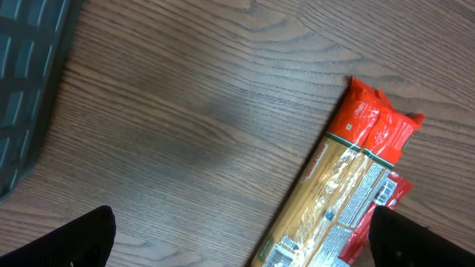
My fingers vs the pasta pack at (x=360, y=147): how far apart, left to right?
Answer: 12.6 centimeters to the right
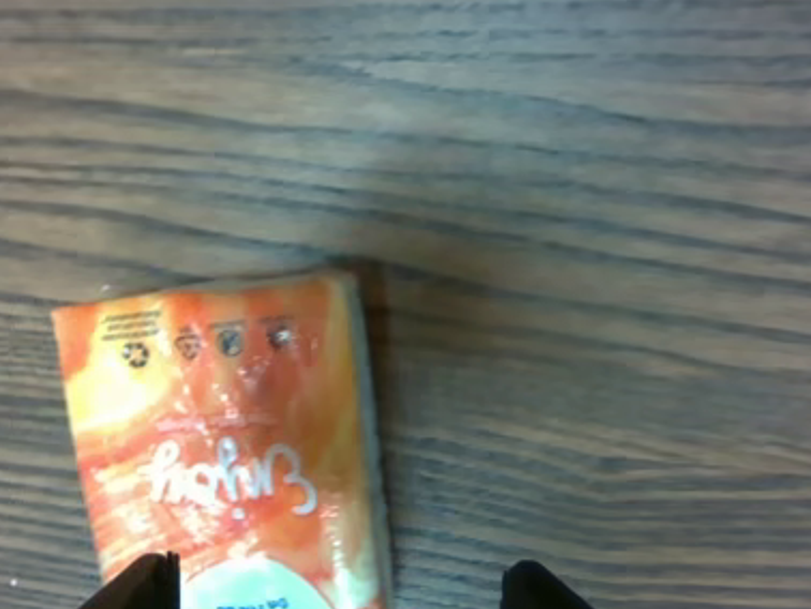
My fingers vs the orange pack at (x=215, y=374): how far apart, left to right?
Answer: 2.1 centimeters to the left
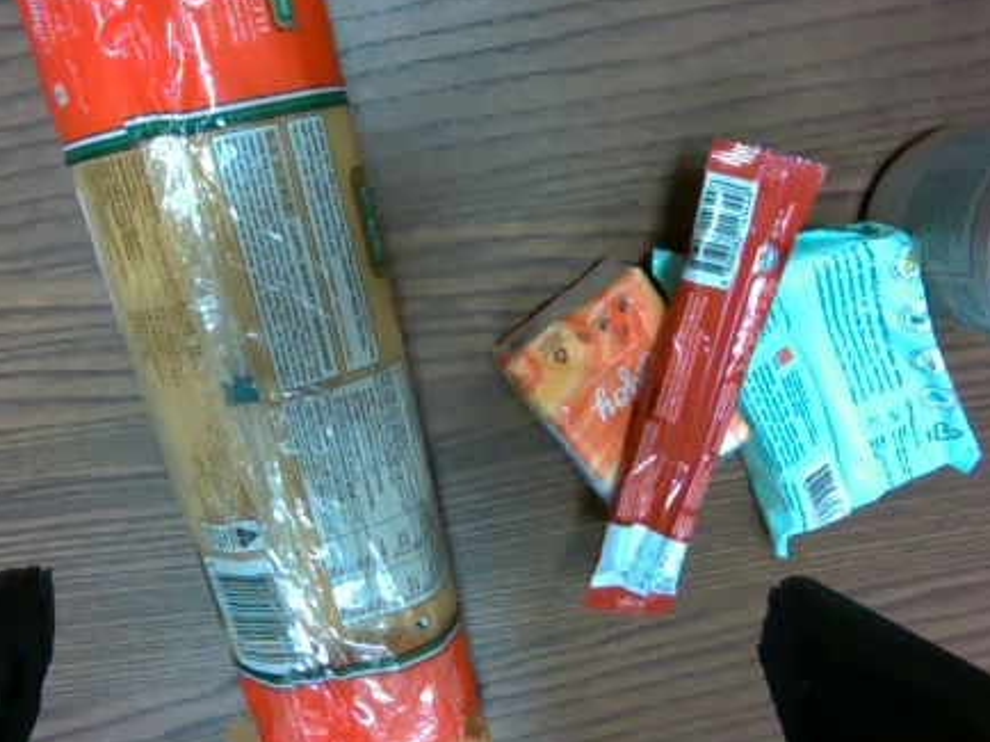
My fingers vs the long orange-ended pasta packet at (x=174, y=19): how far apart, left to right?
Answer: 6.3 centimeters to the left
